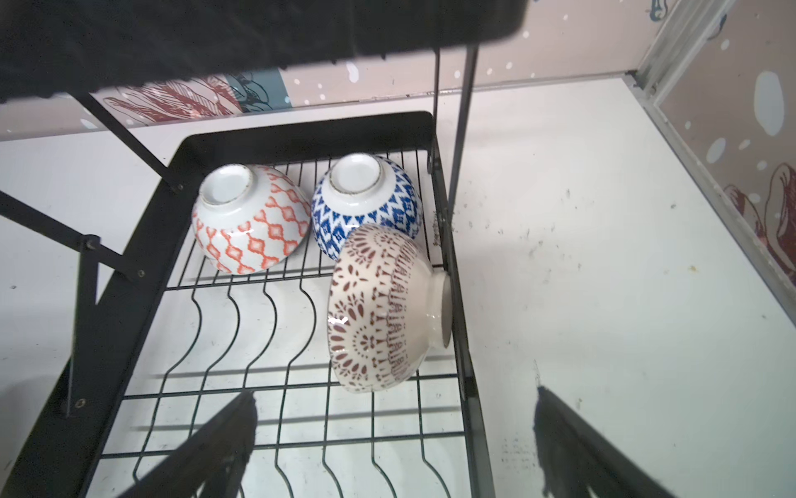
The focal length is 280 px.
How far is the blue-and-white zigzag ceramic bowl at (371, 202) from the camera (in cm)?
25.6
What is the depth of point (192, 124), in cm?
44.9
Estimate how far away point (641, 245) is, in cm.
28.1
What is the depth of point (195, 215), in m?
0.259
